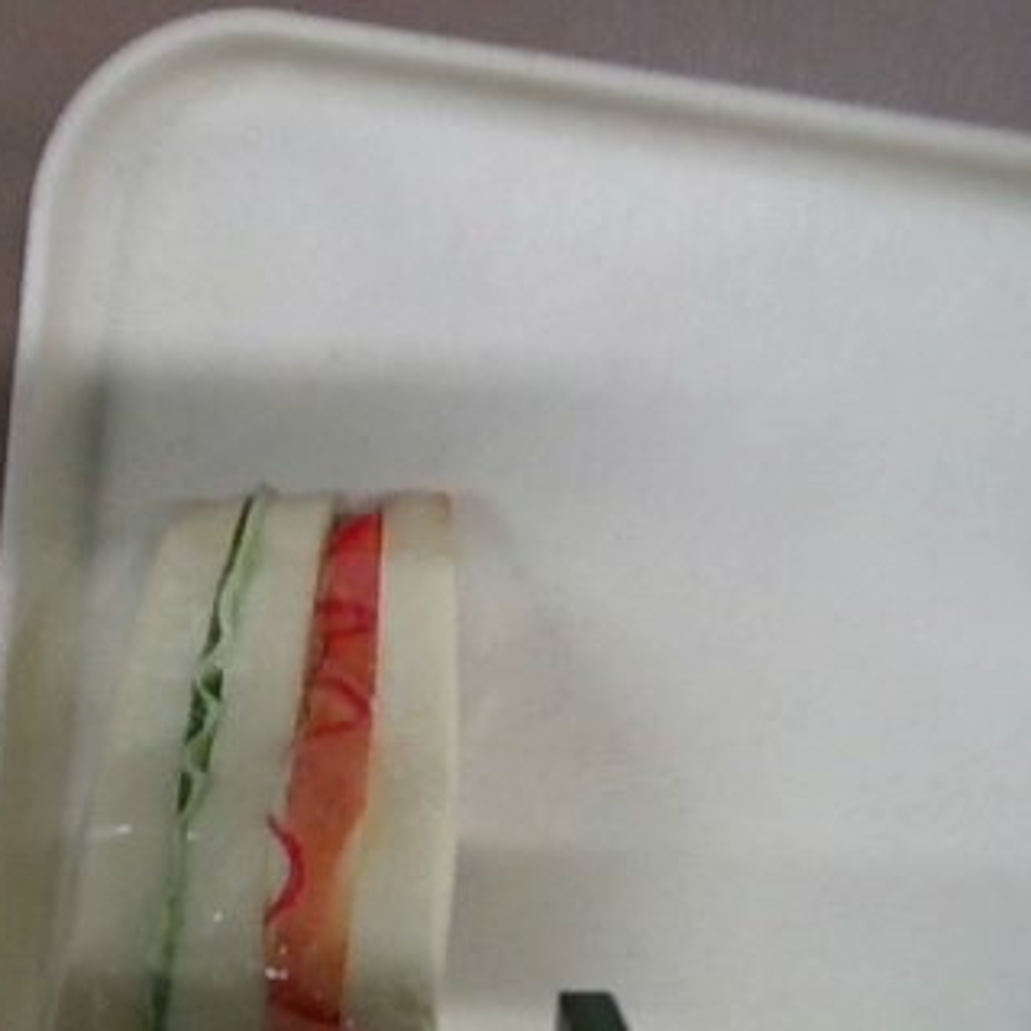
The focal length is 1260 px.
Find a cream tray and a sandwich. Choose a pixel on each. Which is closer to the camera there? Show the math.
Cream tray: at (938, 547), depth ≈ 20.6 cm
Sandwich: at (266, 838), depth ≈ 16.7 cm
Compare the depths: 16.7 < 20.6
Closer: sandwich
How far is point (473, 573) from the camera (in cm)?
21.0
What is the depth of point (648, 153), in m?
0.197
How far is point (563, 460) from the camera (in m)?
0.206
